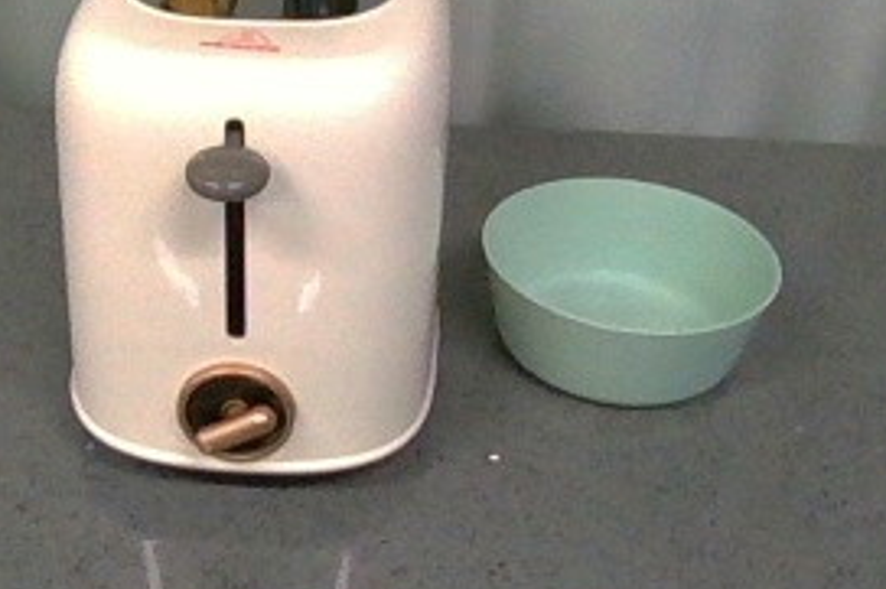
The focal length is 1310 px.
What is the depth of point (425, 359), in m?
0.458
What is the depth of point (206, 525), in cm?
45.4
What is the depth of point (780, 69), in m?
0.715
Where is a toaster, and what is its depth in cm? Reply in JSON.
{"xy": [249, 154], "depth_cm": 37.7}
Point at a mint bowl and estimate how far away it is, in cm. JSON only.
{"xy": [633, 284], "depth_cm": 58.2}
